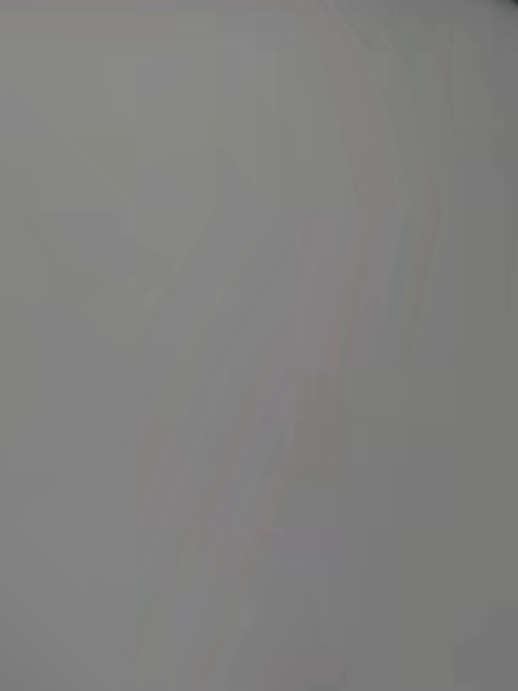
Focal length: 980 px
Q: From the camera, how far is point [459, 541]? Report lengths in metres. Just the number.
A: 0.243
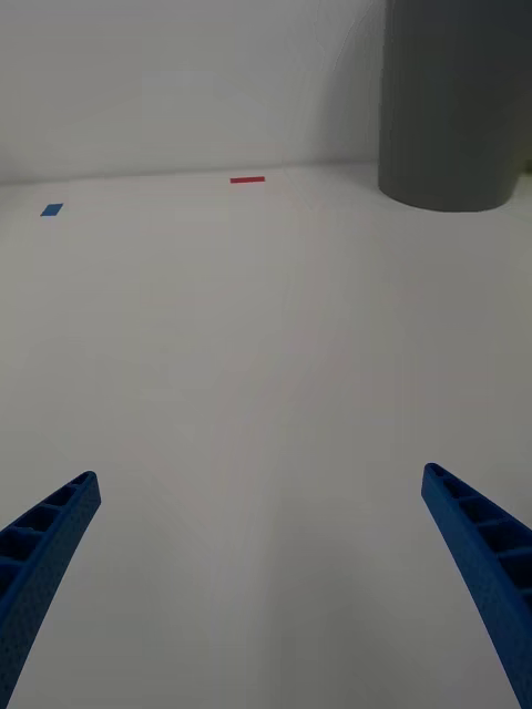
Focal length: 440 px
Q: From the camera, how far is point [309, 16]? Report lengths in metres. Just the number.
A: 0.489
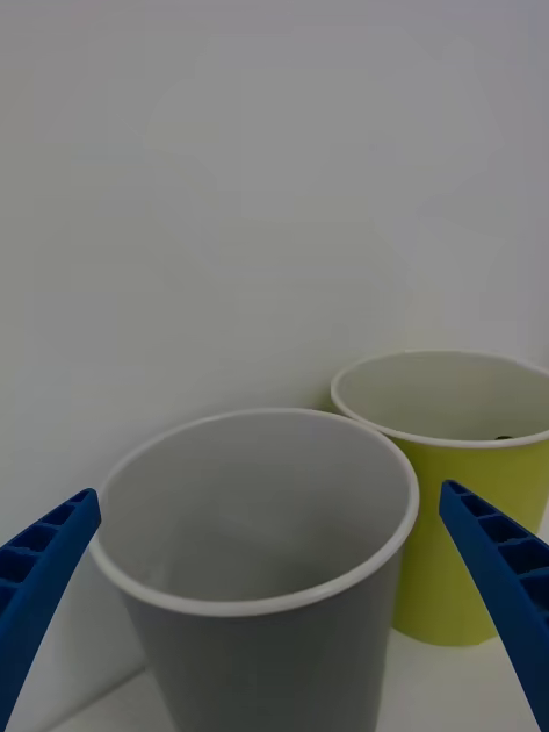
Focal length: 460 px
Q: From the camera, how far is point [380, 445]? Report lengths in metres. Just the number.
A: 0.331
